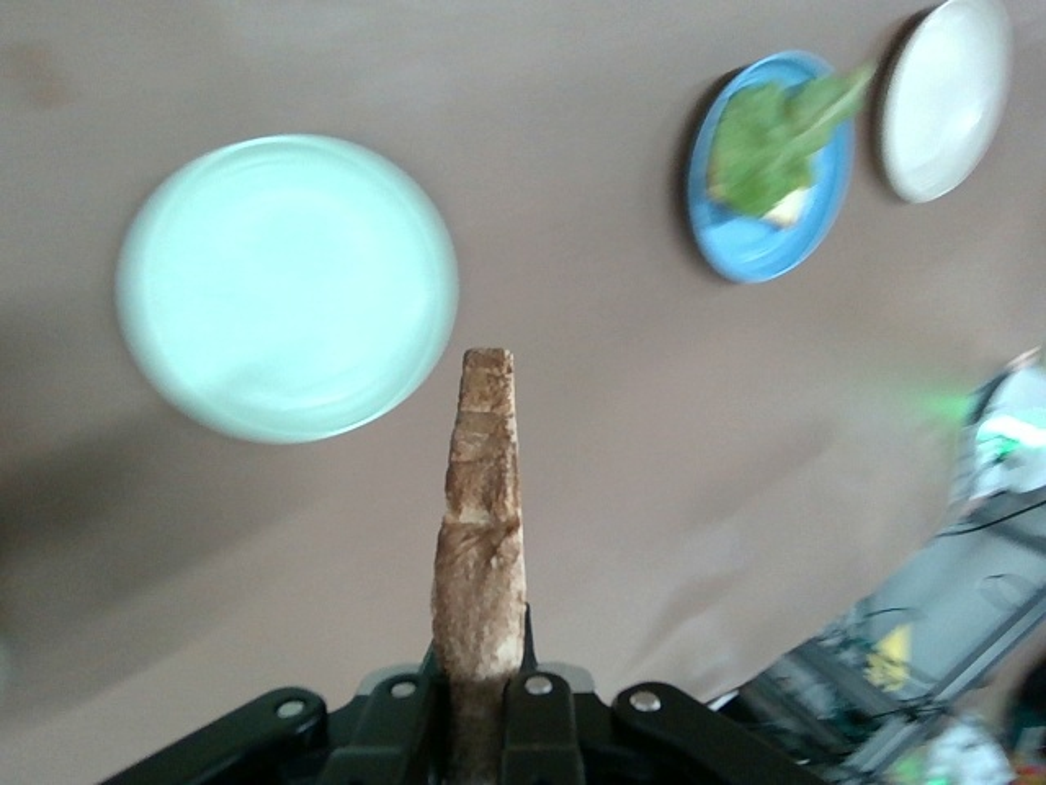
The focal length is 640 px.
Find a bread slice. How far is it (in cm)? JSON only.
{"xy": [481, 542], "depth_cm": 13.8}
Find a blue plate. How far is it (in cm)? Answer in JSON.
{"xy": [768, 229], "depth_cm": 62.4}
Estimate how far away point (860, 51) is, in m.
0.620
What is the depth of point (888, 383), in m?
0.834
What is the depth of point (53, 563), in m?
0.413
